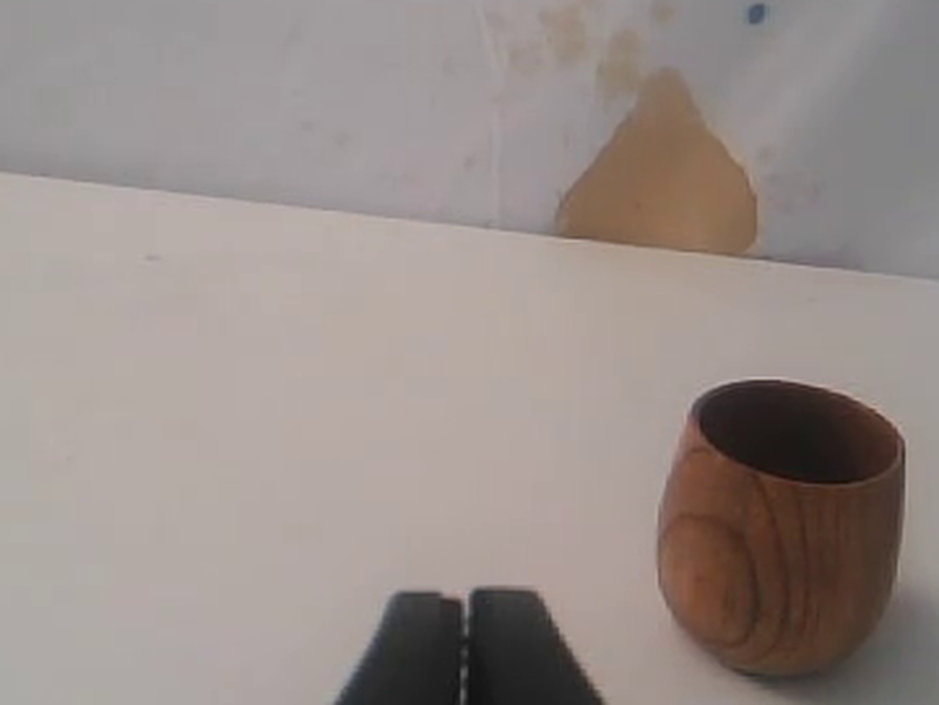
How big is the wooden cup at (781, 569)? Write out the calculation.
Actual size ≈ 8.0 cm
Opposite edges: (781, 381), (781, 677)
Apparent size = 677 - 381 = 296 px
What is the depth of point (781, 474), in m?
0.359
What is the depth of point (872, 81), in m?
0.566
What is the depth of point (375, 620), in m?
0.354
